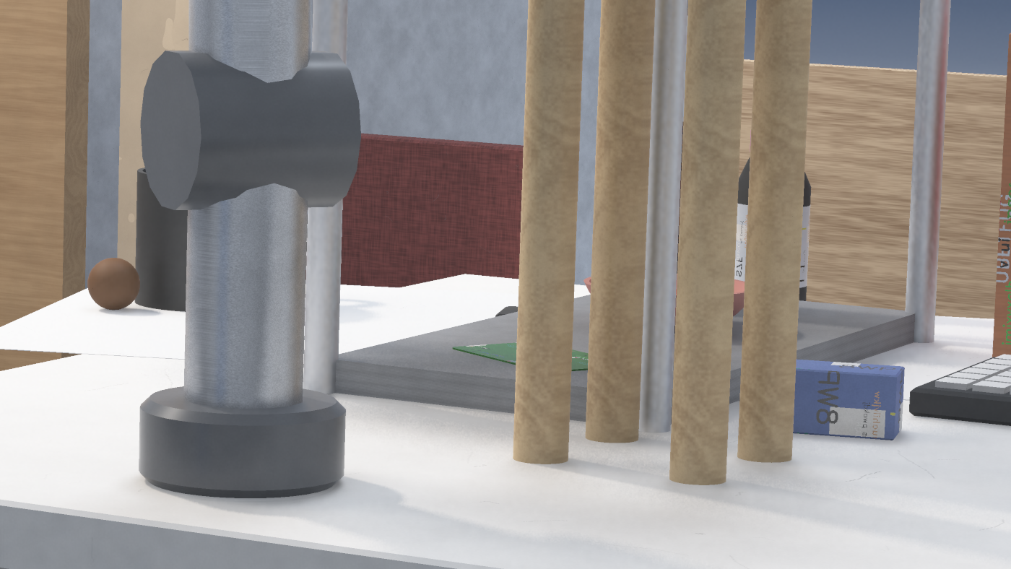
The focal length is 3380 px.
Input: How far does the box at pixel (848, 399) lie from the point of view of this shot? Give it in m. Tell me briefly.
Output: Roughly 1.6 m from the viewpoint.
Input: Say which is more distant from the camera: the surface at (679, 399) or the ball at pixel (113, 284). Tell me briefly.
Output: The ball at pixel (113, 284), I'd say.
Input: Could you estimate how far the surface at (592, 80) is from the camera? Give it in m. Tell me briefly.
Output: About 7.5 m from the camera.
